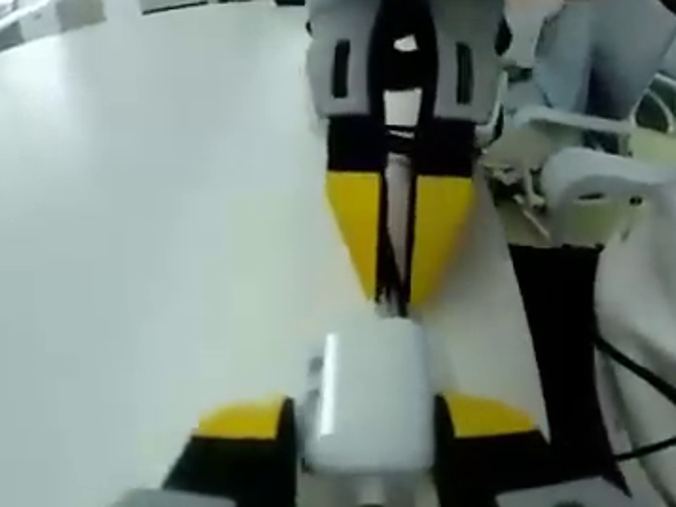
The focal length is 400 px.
is the camera less than 13 in away from the spot at pixel (x=548, y=46)
(A) Yes
(B) No

(B)

Say the depth of the spot at pixel (x=84, y=76).
(A) 15.5 in
(B) 7.7 in

(A)

Along the viewing direction, how far away is the spot at pixel (x=347, y=265)?
(A) 3.9 in
(B) 7.1 in

(B)

Please tell me whether the spot at pixel (x=546, y=78) or the spot at pixel (x=216, y=498) is farther from the camera.
(A) the spot at pixel (x=546, y=78)
(B) the spot at pixel (x=216, y=498)

(A)

Camera-to-spot at pixel (x=230, y=305) range?
(A) 6.5 in
(B) 4.5 in
(C) 9.6 in
(D) 14.1 in

(A)

If I'm looking through this camera, how far away is the spot at pixel (x=531, y=227)?
(A) 118.1 in
(B) 37.1 in
(C) 80.3 in
(D) 54.5 in

(B)

If you measured straight from the spot at pixel (x=546, y=78) to the spot at pixel (x=230, y=305) with a ruler, what would you get?
(A) 16.0 in
(B) 30.2 in

(B)

